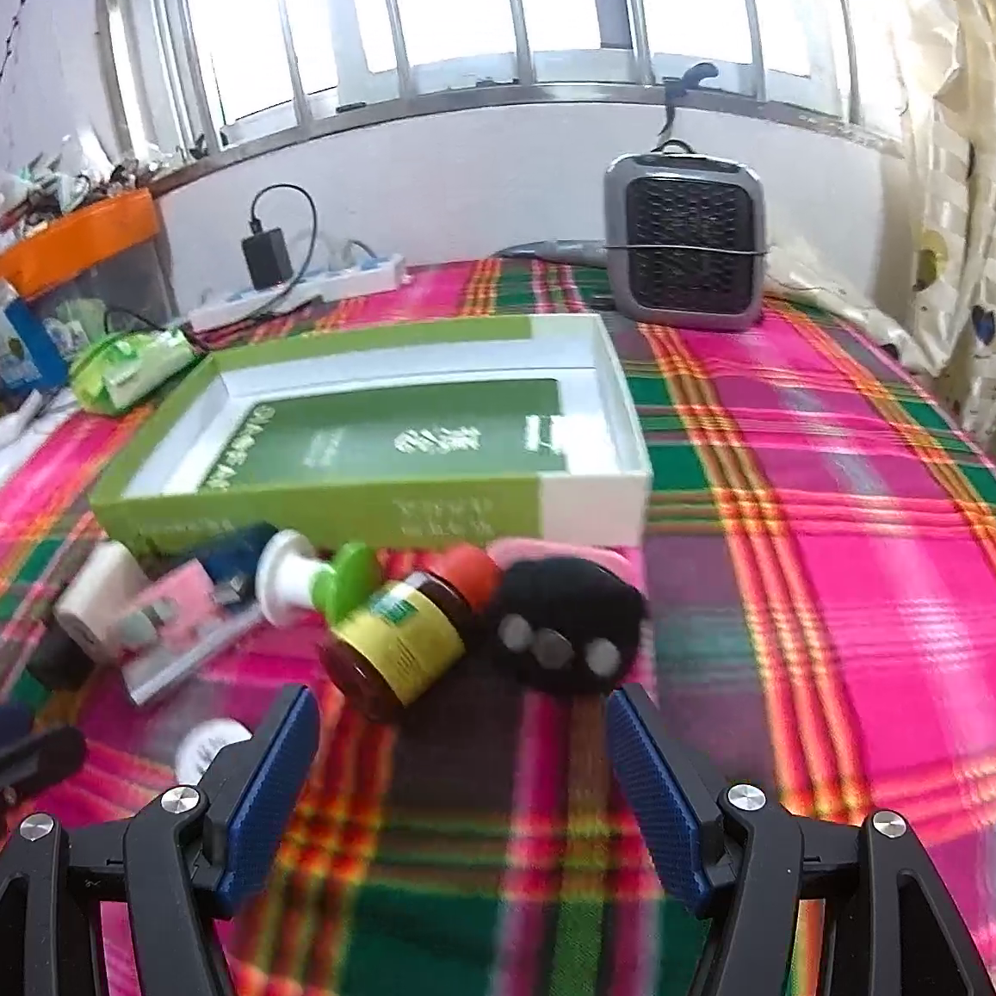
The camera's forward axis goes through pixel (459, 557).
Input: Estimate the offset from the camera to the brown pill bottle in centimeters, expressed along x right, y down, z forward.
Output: (-1.6, 2.4, 13.8)
